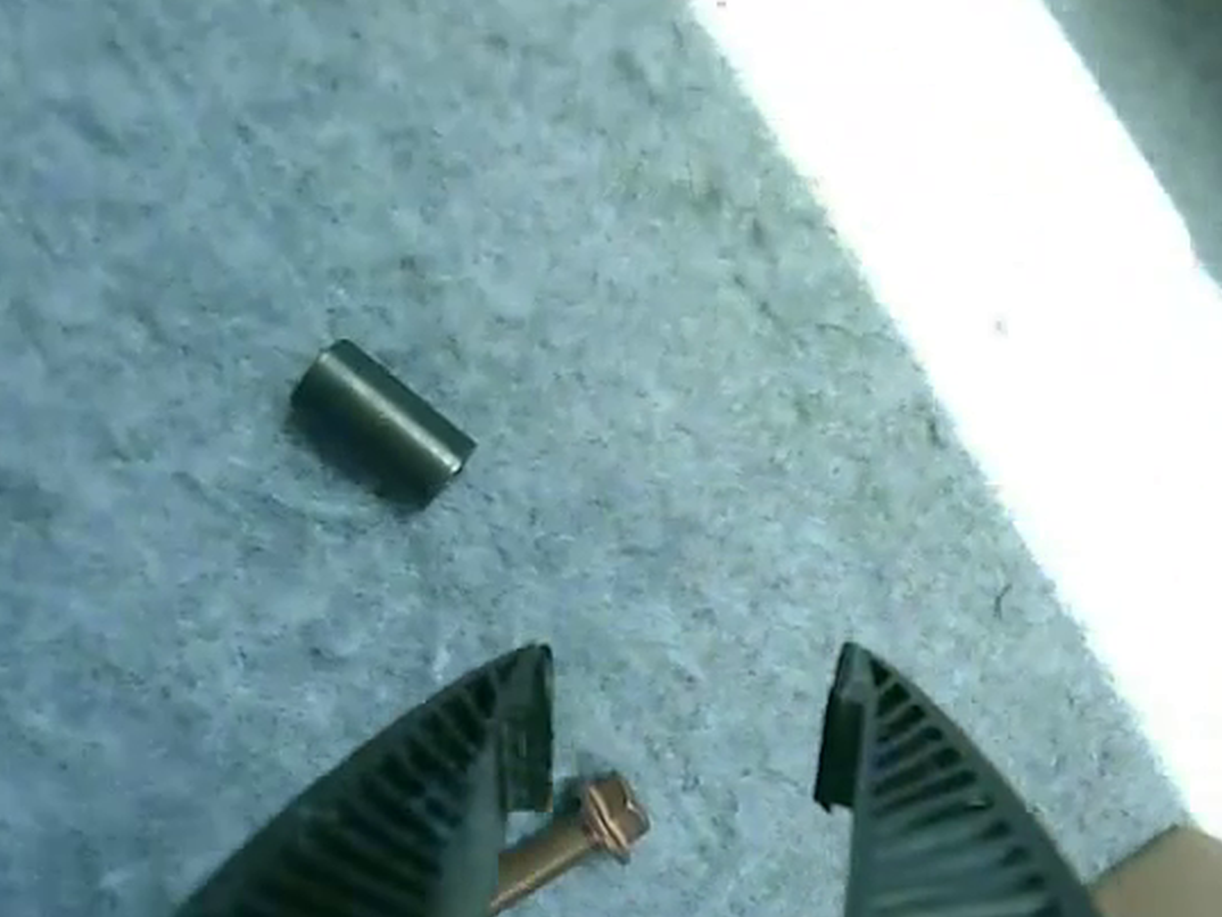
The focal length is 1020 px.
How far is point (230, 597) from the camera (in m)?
0.212
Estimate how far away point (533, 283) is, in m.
0.224
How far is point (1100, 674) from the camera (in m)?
0.249
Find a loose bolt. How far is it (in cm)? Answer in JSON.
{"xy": [574, 833], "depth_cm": 21.6}
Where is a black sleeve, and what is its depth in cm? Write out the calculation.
Position in the image: (383, 422)
Edges: (307, 369), (447, 483)
Size in the image = √((447 − 307)² + (483 − 369)²) = 181 px
Physical size ≈ 3.5 cm
Distance = focal length × physical size ÷ size in the image = 1020 × 3.5 ÷ 181 = 19.7 cm
